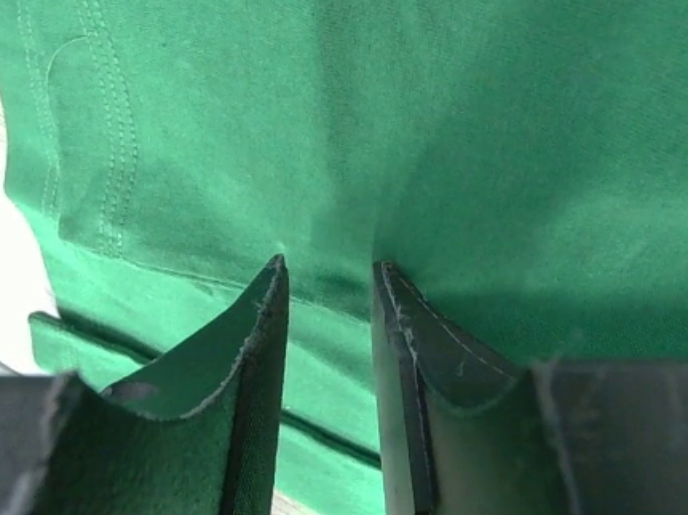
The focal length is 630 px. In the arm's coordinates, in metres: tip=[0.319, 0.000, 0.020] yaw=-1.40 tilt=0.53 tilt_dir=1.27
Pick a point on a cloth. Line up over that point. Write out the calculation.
Cloth: pixel (506, 48)
Going straight down, the gripper lands at: (346, 254)
Gap right in the picture ≈ 0.031 m
Gap up in the picture ≈ 0.062 m
Picture right, in the arm's axes = (cos(yaw), sin(yaw)) = (cos(-1.40), sin(-1.40)) = (0.170, -0.985)
Picture up, in the arm's axes = (-sin(yaw), cos(yaw)) = (0.985, 0.170)
Move = gap right × picture right + gap up × picture up = 0.031 × (0.170, -0.985) + 0.062 × (0.985, 0.170) = (0.066, -0.020) m
Goal = tip + move = (0.319, 0.000) + (0.066, -0.020) = (0.385, -0.020) m
Distance to move = √(0.066² + (-0.020)²) = 0.069 m
Lined up already (within 0.02 m)? 0.069 ≥ 0.02, so no
